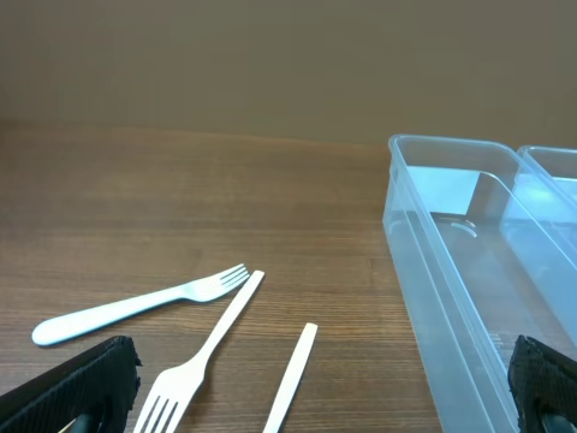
Which is at less depth: the surface at (370, 294) or the surface at (189, 125)?
the surface at (370, 294)
How far apart are the surface at (88, 218) and the surface at (510, 125) in real space, point to point (centimeters)?
60.0 centimeters
Compute the depth difference, the surface at (510, 125) minus the surface at (408, 344). Measure in centimeters.
29.0 centimeters
Depth estimate for the surface at (88, 218), please. Measure in centimeters.
41.8 centimeters
